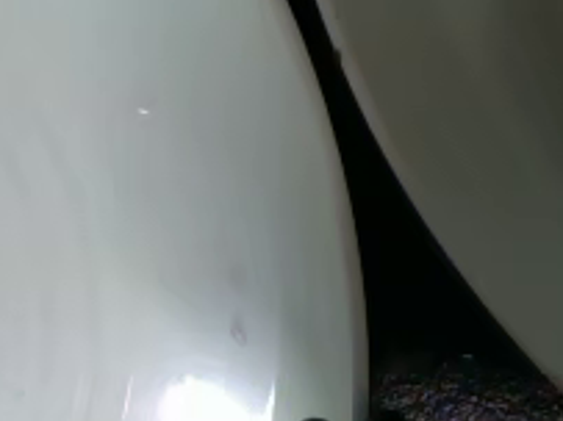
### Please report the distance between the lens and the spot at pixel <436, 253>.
11.1 cm.

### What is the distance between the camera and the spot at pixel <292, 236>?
10.2 cm.

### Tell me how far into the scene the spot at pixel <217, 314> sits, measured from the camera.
10.6 cm.

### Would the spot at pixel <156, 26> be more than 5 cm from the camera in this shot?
Yes.

